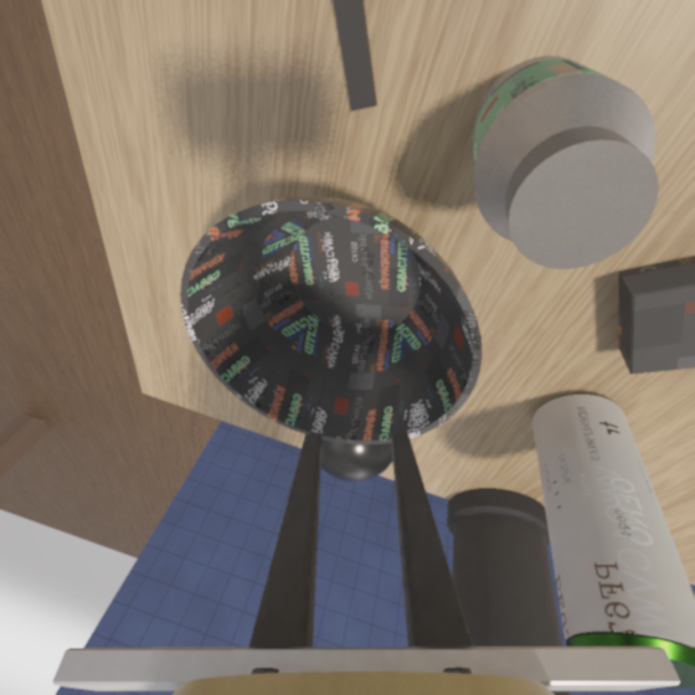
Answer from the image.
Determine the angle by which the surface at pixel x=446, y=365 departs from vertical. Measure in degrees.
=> 21
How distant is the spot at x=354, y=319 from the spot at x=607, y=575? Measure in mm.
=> 174
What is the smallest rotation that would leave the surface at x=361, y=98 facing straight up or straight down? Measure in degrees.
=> 0
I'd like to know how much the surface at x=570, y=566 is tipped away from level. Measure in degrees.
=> 90
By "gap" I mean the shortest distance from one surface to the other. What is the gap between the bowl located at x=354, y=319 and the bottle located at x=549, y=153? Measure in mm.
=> 18
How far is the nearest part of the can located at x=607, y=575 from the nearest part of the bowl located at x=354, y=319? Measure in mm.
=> 80
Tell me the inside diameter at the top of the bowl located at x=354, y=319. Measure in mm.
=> 131
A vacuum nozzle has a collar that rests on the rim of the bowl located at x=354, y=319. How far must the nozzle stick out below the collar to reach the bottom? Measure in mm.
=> 63
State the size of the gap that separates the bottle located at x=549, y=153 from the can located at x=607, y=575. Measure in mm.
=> 136
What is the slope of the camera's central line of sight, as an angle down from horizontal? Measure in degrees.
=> 46
